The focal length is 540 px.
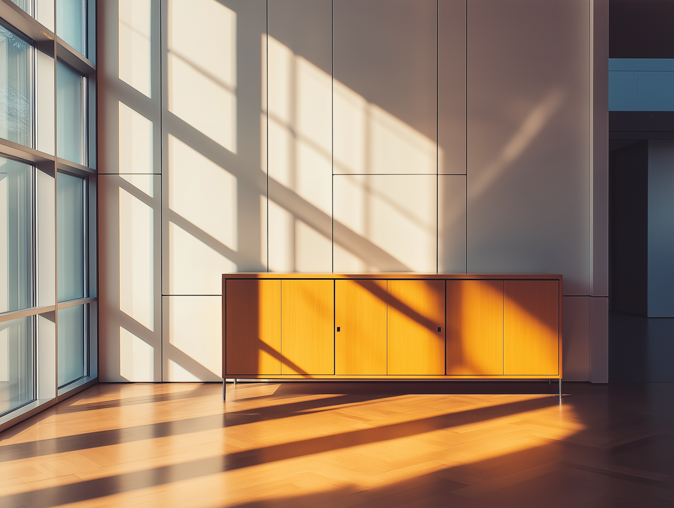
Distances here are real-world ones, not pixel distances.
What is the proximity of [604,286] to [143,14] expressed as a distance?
5277 mm

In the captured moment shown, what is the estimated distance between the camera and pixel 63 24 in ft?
15.9

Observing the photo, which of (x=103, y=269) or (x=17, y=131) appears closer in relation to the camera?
(x=17, y=131)

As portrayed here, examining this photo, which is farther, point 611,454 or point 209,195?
point 209,195

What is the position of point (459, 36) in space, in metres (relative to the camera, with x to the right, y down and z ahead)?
(1.22, -2.16, 5.33)

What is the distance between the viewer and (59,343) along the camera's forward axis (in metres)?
4.81

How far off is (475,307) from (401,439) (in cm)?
160

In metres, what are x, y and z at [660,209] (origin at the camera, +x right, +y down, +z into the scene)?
(6.48, -0.89, 10.74)

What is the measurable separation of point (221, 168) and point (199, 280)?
1.13 metres

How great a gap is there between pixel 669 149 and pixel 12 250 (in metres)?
11.5

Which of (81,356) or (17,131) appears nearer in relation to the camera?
(17,131)

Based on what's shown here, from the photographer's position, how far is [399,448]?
11.1ft

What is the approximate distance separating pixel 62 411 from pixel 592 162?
5.28 m

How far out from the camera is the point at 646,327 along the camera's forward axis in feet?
29.7

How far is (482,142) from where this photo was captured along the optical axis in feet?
17.5

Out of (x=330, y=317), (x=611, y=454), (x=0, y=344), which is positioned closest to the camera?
(x=611, y=454)

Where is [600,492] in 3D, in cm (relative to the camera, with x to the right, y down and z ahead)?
(134, 121, 272)

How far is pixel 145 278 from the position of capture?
534 centimetres

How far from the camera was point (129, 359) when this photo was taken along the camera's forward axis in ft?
17.5

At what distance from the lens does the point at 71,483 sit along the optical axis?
2859 mm

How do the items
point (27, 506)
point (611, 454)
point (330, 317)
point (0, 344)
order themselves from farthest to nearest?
point (330, 317) → point (0, 344) → point (611, 454) → point (27, 506)

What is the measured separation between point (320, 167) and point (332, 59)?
1.08 meters

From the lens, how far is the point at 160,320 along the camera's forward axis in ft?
17.5
